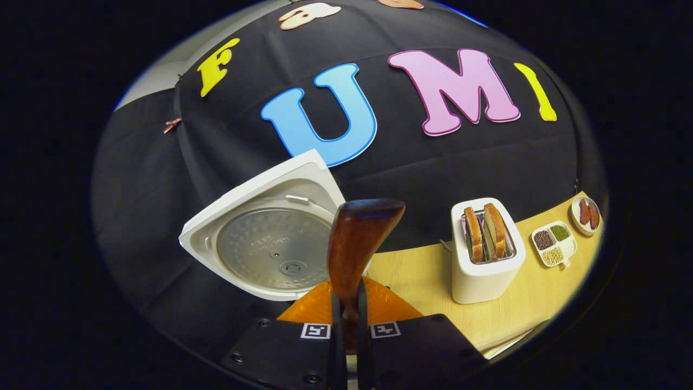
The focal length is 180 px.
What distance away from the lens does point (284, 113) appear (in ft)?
1.441

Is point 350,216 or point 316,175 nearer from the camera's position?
point 350,216

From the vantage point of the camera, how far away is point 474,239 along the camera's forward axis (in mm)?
218

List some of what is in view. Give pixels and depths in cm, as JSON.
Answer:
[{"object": "wooden spoon", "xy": [358, 238], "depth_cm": 8.1}]

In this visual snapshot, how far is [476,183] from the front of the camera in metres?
0.430

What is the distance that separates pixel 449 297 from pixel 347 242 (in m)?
0.392

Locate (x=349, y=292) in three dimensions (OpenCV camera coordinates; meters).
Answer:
(0.002, 0.070, 0.098)

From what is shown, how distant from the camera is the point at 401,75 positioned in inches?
13.30

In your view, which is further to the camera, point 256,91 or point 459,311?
point 256,91

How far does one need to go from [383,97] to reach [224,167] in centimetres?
58.5

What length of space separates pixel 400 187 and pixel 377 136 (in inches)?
7.25

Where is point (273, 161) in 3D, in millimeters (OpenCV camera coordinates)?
(-236, -138, 512)

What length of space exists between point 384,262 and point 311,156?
463 mm

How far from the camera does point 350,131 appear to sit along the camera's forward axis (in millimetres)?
448

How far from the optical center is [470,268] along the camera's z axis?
19.9 centimetres

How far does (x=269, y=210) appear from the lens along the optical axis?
17.7 cm

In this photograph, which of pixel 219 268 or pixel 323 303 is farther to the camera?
pixel 219 268

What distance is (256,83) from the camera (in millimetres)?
391
